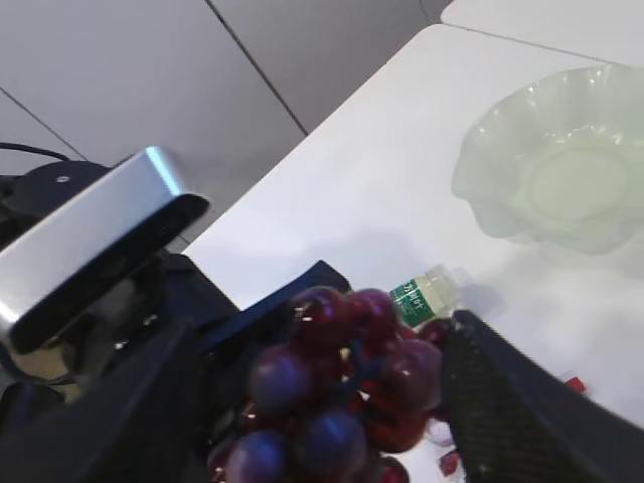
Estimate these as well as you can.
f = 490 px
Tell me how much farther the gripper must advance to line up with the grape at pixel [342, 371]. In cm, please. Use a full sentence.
The forward offset of the grape at pixel [342, 371] from the gripper's fingertips along the gripper's axis is 1.3 centimetres.
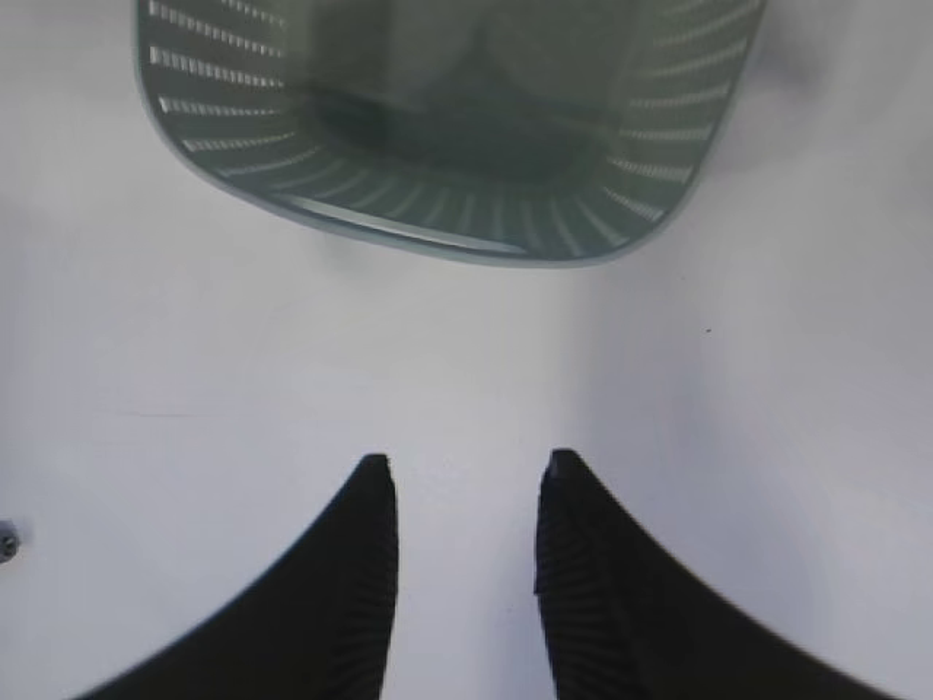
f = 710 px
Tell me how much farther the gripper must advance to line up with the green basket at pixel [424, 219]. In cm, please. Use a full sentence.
The forward offset of the green basket at pixel [424, 219] from the gripper's fingertips along the gripper's axis is 11.0 centimetres.
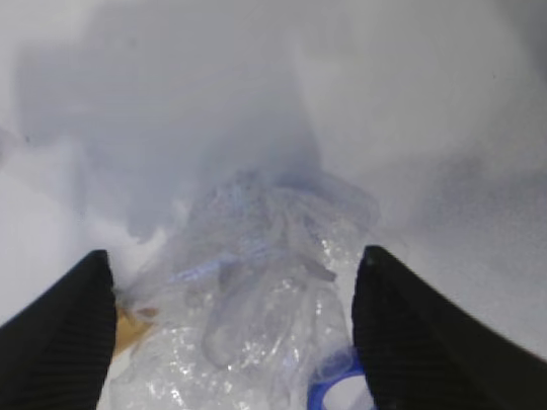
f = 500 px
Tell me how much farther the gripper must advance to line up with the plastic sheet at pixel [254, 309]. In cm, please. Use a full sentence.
The forward offset of the plastic sheet at pixel [254, 309] from the gripper's fingertips along the gripper's axis is 1.7 centimetres.
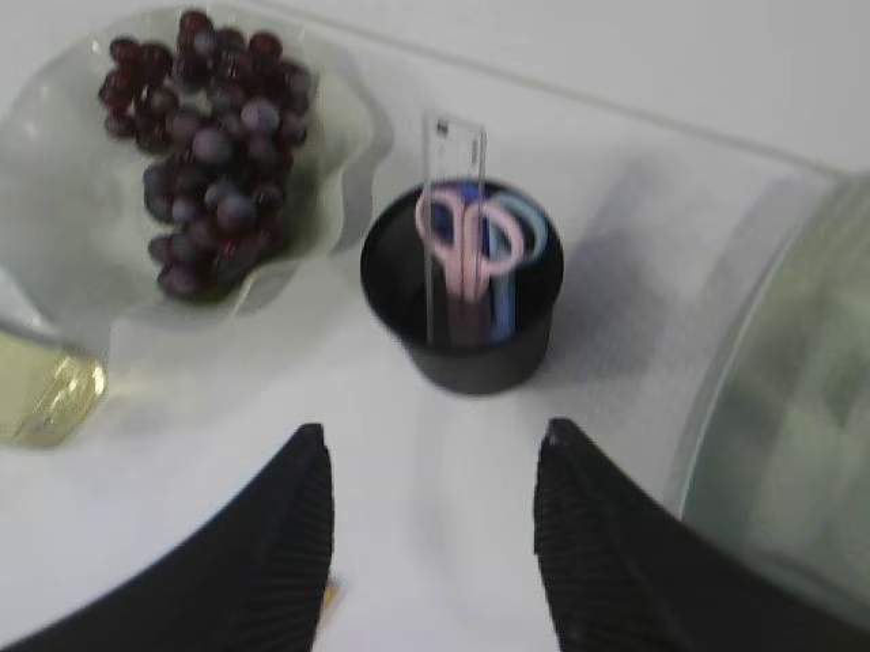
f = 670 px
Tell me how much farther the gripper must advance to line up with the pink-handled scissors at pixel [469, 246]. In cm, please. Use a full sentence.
The forward offset of the pink-handled scissors at pixel [469, 246] from the gripper's fingertips along the gripper's axis is 16.9 centimetres.
